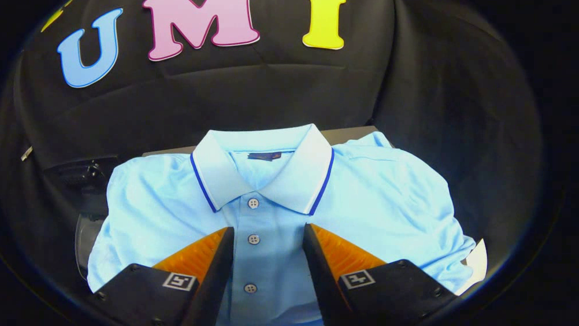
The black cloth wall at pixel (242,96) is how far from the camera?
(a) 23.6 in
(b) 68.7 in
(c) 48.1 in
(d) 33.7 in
a
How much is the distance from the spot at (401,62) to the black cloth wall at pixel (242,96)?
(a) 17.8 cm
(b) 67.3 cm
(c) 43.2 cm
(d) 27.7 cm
b
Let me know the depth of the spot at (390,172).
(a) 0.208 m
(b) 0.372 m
a
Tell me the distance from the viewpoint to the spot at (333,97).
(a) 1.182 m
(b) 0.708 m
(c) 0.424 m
b
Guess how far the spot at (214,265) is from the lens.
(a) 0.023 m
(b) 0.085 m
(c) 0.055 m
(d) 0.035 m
b
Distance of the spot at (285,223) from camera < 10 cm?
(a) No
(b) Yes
a
